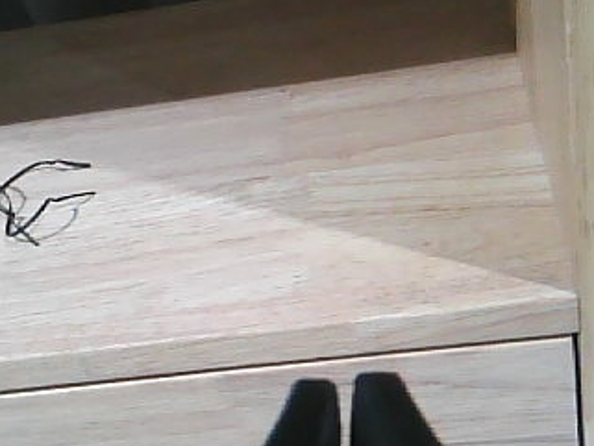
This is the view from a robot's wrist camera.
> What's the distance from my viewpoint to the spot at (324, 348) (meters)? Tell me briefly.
The depth of the spot at (324, 348) is 0.343 m.
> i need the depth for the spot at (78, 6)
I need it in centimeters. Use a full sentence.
The range from the camera to the spot at (78, 6) is 69.5 cm.
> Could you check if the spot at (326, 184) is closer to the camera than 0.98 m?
yes
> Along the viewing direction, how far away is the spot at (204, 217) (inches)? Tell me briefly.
The depth of the spot at (204, 217) is 16.0 in.
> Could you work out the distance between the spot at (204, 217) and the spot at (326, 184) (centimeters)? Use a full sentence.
In the real scene, the spot at (204, 217) and the spot at (326, 184) are separated by 5.7 cm, point to point.
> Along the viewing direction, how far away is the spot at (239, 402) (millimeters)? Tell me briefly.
The depth of the spot at (239, 402) is 357 mm.
